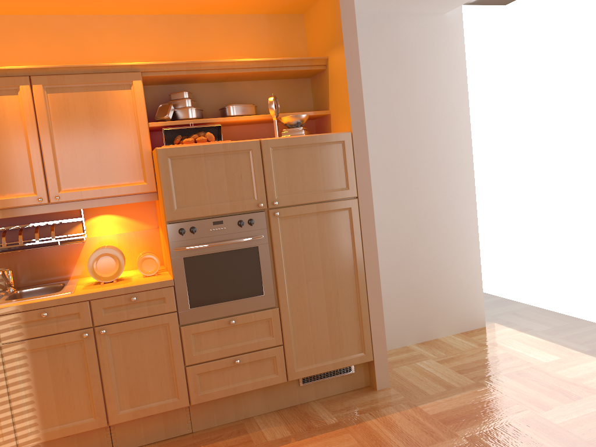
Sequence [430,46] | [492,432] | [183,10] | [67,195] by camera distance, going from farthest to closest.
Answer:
[430,46] → [183,10] → [67,195] → [492,432]

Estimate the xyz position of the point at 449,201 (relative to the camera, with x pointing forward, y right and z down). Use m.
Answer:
(4.21, 1.23, -0.18)

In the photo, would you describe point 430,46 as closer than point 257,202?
No

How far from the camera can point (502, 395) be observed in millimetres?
3146

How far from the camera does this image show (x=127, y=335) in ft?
9.39

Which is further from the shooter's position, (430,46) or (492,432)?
(430,46)

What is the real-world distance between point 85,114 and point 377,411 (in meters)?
2.45

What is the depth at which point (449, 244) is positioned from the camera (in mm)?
4240

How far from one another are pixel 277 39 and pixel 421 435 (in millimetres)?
2722

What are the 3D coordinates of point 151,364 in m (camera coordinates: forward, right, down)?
(2.92, -0.83, 0.80)

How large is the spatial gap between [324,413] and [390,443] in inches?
21.1

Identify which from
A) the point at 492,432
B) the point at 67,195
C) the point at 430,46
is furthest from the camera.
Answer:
the point at 430,46

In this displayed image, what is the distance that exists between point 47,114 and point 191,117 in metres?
0.82

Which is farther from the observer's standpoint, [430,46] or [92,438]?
[430,46]

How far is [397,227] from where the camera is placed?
4.07m

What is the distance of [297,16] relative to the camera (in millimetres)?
3695

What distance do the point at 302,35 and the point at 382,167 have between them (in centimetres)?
114

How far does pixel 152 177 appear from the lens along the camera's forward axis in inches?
122

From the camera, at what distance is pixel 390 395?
3310 millimetres

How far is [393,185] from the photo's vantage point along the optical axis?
4.03 metres

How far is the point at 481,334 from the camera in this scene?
13.9 feet

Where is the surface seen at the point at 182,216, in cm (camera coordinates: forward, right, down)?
(292, -65, -4)

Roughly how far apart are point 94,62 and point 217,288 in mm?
1641
